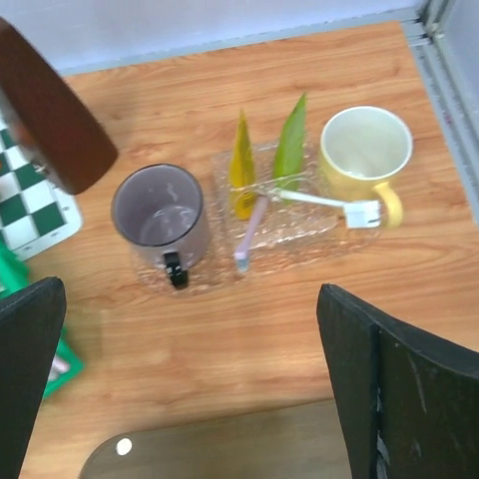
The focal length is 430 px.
From the jaws, how far left or right is the grey mug at pixel (159,215)?
Answer:
4.9 cm left
Let me know the depth of the white toothbrush at pixel (361,212).
Answer:
34.4 cm
Estimate the distance between the fingertips and the pale yellow mug at pixel (367,139).
Answer:
35.1 cm
Side offset from my fingertips to the white toothbrush at pixel (361,212)?
Answer:
13.0 cm right
Teleop check — nudging the hand 60 cm forward, would it still be short of the grey mug at pixel (159,215)? Write 1 for yes and 0 for no.
Answer:
0
